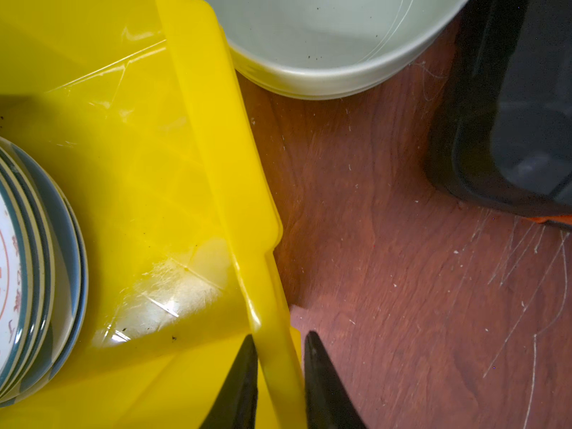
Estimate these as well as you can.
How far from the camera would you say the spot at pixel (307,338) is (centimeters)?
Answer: 8.9 centimeters.
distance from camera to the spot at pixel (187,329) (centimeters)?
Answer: 18.6 centimeters.
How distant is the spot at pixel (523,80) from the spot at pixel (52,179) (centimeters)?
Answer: 28.2 centimeters.
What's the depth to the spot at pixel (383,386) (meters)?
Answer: 0.183 meters.
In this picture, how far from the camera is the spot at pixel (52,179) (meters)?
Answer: 0.175 meters.
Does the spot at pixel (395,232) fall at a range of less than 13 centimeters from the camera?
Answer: Nope.
